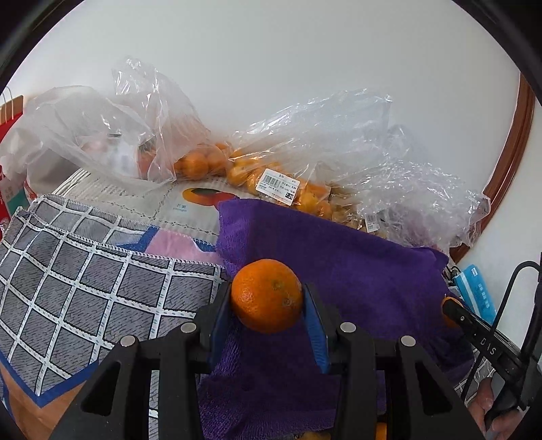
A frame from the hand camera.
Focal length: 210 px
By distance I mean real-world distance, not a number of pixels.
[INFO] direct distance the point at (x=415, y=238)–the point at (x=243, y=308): 351 mm.
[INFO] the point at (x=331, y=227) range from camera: 238 mm.
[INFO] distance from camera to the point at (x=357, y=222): 286 mm.
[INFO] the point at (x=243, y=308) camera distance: 99 mm.
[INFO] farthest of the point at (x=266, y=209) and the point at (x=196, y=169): The point at (x=196, y=169).
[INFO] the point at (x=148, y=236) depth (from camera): 180 mm.
